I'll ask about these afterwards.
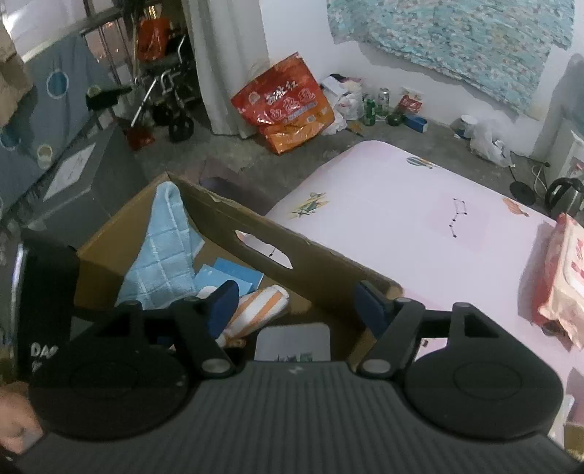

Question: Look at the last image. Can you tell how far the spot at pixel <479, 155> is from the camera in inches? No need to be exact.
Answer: 48

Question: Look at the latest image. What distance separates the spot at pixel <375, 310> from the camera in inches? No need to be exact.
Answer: 4

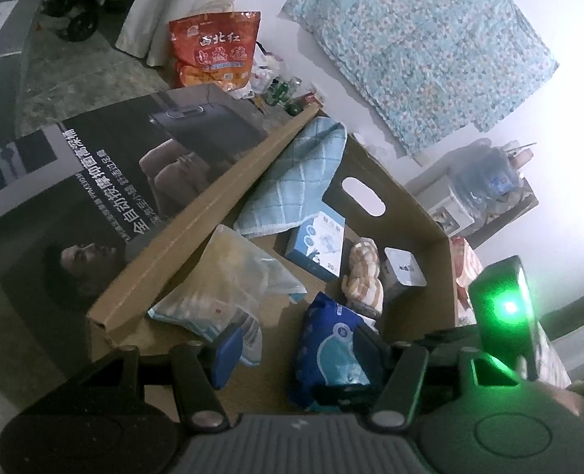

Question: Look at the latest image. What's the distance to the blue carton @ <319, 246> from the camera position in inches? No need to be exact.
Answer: 15

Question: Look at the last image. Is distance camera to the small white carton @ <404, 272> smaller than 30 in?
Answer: Yes.

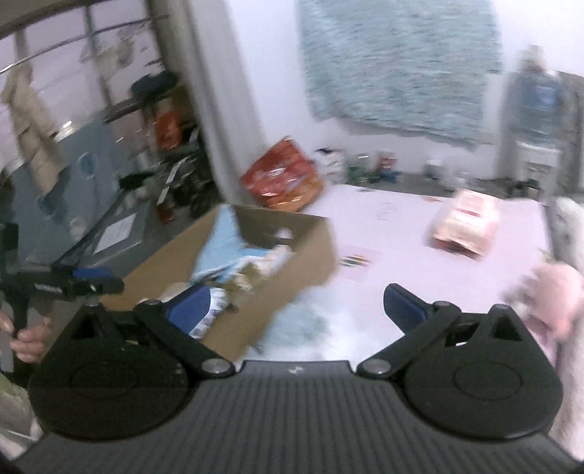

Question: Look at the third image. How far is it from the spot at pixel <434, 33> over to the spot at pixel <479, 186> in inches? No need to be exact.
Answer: 36

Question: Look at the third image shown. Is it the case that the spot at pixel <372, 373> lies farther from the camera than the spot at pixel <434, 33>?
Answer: No.

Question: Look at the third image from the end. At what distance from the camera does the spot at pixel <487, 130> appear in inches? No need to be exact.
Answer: 43

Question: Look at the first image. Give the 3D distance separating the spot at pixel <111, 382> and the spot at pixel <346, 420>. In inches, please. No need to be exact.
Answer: 2

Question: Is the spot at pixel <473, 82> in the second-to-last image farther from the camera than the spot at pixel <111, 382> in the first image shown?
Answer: Yes.

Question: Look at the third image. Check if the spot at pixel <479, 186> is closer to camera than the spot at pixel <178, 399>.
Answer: No.

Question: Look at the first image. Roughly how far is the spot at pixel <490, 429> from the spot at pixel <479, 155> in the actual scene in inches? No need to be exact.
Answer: 62

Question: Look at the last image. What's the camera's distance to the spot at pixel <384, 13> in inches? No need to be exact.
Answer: 45

